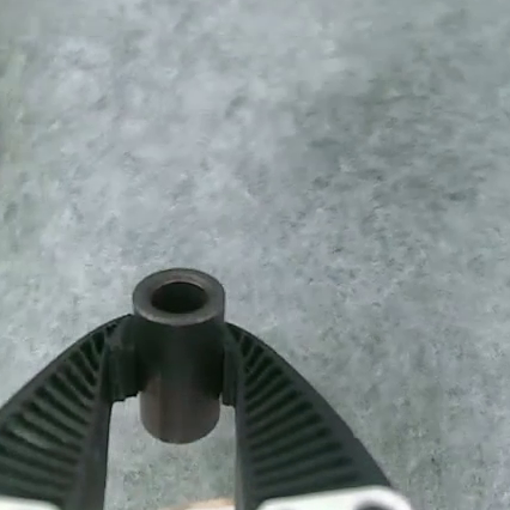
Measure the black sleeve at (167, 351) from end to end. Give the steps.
True span ≈ 4.1 cm
Edge pixels: (165, 442), (169, 269)
Apparent span = sqrt((169 - 165)^2 + (442 - 269)^2) = 173 px
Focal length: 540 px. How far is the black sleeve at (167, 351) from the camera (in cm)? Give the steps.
Depth = focal length * true span / apparent span = 540 * 4.1 / 173 = 12.8 cm
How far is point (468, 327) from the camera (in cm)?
24.4
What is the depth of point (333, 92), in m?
0.249
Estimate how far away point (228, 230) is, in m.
0.251
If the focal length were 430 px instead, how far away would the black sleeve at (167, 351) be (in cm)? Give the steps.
Depth = focal length * true span / apparent span = 430 * 4.1 / 173 = 10.2 cm
